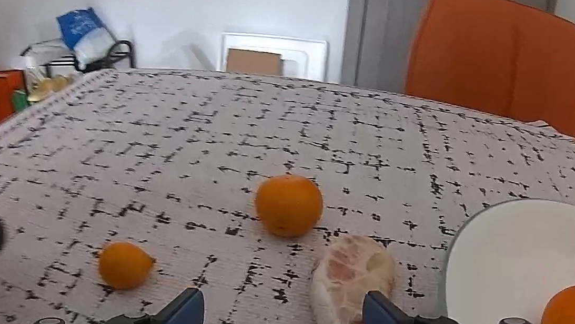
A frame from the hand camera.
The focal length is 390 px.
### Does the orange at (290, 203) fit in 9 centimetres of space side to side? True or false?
true

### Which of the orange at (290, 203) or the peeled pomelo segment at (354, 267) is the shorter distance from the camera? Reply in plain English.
the peeled pomelo segment

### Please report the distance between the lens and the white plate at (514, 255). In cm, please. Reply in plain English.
Around 18.9 centimetres.

